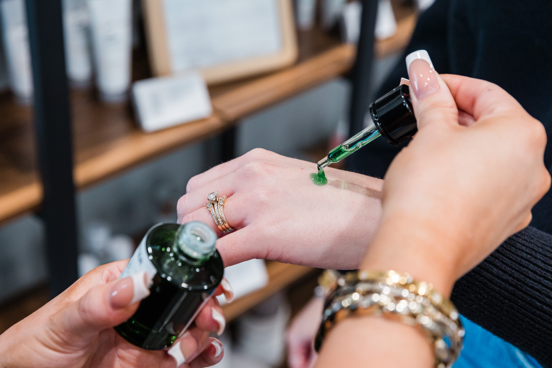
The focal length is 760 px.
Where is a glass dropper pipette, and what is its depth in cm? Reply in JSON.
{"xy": [381, 124], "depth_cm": 41.0}
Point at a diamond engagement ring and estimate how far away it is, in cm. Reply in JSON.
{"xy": [218, 211], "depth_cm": 45.2}
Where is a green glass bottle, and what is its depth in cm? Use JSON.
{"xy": [172, 282], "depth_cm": 34.8}
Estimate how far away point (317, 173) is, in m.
0.47
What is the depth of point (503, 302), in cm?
44.4
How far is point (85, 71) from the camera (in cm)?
65.2
